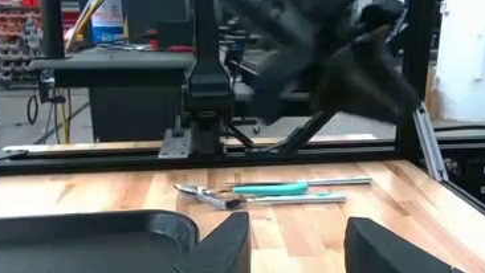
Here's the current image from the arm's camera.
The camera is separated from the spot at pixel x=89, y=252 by 18.5 inches.
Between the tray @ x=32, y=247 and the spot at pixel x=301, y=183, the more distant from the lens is the spot at pixel x=301, y=183.
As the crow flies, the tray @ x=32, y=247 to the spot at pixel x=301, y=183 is 14.0 inches.
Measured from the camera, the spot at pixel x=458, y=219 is 20.8 inches away.
